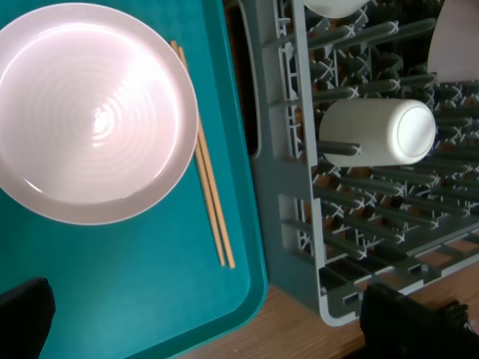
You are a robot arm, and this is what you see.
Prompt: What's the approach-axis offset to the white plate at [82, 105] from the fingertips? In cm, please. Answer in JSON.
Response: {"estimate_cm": 21.6}

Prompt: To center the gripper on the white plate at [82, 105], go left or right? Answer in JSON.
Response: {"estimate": "left"}

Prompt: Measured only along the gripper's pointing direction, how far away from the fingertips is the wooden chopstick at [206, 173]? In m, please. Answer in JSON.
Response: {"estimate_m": 0.238}

